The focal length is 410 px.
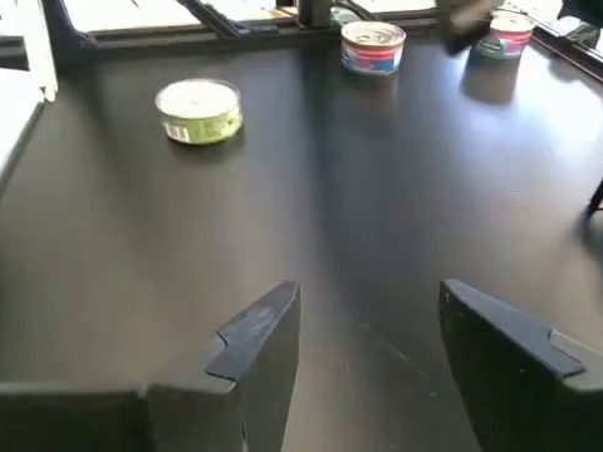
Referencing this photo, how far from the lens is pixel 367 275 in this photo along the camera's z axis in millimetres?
310

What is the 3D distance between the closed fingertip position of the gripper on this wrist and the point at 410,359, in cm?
17.3

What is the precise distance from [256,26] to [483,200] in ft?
1.55

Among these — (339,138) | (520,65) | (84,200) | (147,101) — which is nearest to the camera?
(84,200)

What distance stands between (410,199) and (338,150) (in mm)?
103

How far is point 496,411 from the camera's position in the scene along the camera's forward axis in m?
0.07

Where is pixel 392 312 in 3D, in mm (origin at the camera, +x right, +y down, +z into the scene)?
(65, 61, 285)

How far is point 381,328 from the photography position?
0.905ft

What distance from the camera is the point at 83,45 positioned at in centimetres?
60.3

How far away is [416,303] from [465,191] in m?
0.15

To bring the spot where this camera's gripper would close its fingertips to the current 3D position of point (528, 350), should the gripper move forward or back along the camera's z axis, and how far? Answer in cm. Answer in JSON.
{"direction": "back", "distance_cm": 4.4}

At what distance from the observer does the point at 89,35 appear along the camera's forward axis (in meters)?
0.62

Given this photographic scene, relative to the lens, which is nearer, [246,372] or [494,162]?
[246,372]

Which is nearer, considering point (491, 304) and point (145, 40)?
point (491, 304)

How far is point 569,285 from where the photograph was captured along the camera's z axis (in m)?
0.29

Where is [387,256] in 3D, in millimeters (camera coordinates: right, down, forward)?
(70, 25, 323)

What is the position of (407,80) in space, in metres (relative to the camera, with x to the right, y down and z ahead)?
(0.147, -0.200, 0.552)

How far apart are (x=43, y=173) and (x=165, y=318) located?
23.2 centimetres

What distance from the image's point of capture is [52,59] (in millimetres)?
546

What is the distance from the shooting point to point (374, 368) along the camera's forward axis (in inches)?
10.07

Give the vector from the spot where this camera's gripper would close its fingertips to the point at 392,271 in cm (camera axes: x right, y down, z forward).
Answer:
(5.1, 1.6, 20.3)

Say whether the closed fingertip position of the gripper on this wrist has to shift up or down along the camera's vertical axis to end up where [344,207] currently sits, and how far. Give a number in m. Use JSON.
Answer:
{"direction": "up", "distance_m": 0.035}

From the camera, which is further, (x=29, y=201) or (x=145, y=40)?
(x=145, y=40)

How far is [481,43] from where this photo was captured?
60.1cm

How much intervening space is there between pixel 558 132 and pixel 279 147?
1.062 ft

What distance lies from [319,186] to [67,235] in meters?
0.22

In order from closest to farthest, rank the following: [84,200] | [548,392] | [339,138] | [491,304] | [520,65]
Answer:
[548,392], [491,304], [84,200], [339,138], [520,65]
